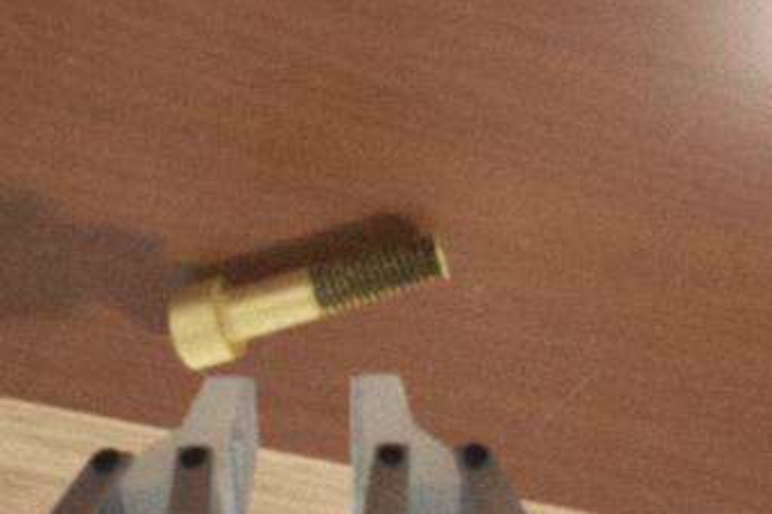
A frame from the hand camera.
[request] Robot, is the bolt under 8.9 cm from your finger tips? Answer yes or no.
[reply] yes
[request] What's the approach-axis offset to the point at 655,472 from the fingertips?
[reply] 6.2 cm
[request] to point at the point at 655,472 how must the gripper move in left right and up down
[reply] 12.4 cm right and 8.8 cm down
